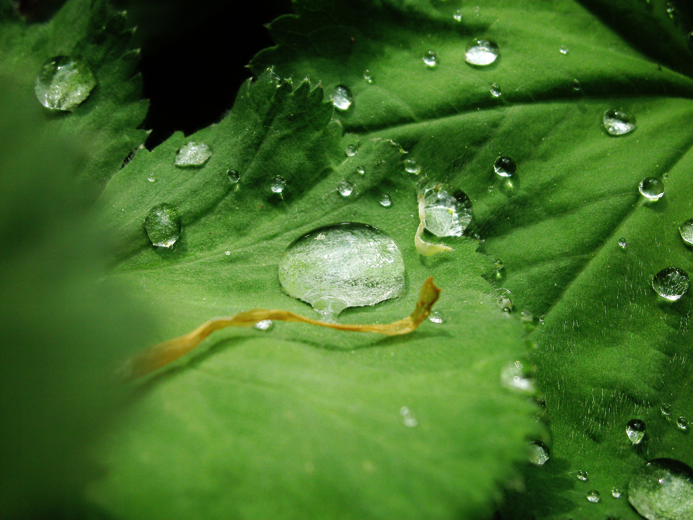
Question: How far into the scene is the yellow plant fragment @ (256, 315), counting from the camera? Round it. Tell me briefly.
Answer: 4 cm or so.

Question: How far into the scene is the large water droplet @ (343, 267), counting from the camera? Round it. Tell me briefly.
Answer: 5 cm or so.

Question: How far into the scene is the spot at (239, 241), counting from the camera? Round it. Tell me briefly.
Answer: 5 cm or so.

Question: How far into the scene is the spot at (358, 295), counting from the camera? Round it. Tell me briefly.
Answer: 5 cm or so.

